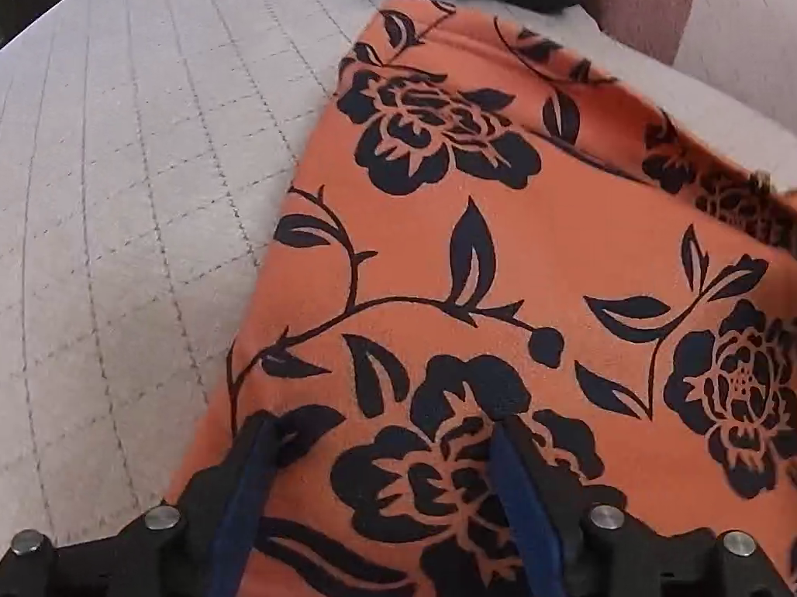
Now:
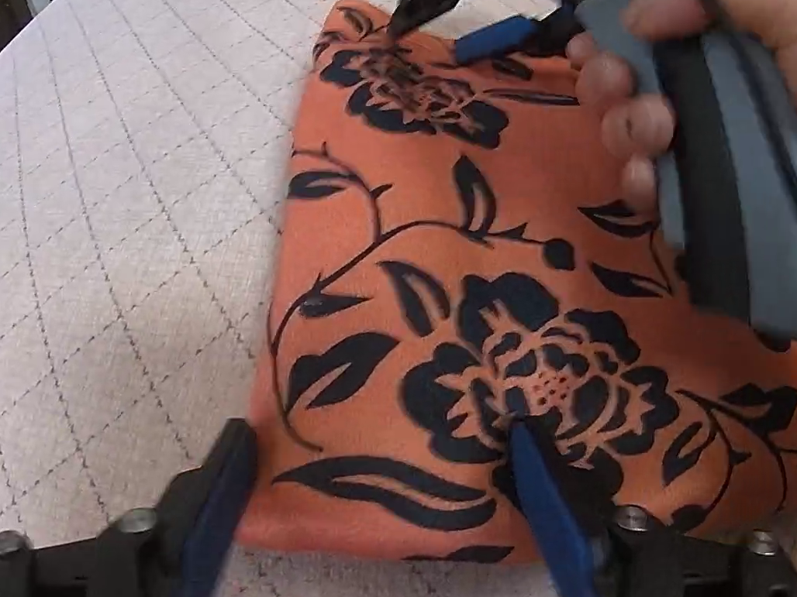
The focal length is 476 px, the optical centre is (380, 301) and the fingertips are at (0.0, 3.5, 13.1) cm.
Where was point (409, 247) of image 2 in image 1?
[378, 324]
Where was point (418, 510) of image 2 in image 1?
[328, 583]
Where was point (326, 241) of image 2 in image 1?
[299, 297]
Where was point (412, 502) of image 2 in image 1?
[324, 574]
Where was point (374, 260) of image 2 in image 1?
[340, 331]
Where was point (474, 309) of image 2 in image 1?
[437, 390]
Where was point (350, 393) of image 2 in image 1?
[291, 460]
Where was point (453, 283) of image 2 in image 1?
[416, 365]
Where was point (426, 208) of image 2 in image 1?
[406, 282]
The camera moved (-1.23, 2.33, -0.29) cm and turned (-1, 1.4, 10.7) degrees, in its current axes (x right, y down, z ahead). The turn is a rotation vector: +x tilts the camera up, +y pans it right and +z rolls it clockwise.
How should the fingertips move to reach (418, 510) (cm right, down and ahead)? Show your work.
In image 1: (328, 583)
Lens distortion: too large to triangulate
Depth by eye ≈ 11.2 cm
Right of the camera ≈ 1.0 cm
Down from the camera ≈ 5.3 cm
From the fingertips = (right, down, depth) - fingertips = (1.0, 5.3, 11.2) - (0.0, 3.5, 13.1) = (1.0, 1.8, -1.9) cm
If I closed now, would that point be between the fingertips? maybe
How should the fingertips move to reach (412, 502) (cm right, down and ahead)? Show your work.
In image 1: (324, 574)
Lens distortion: too large to triangulate
Depth by eye ≈ 11.2 cm
Right of the camera ≈ 0.8 cm
Down from the camera ≈ 5.1 cm
From the fingertips = (right, down, depth) - fingertips = (0.8, 5.1, 11.2) - (0.0, 3.5, 13.1) = (0.8, 1.6, -1.9) cm
If I closed now, would that point be between the fingertips? maybe
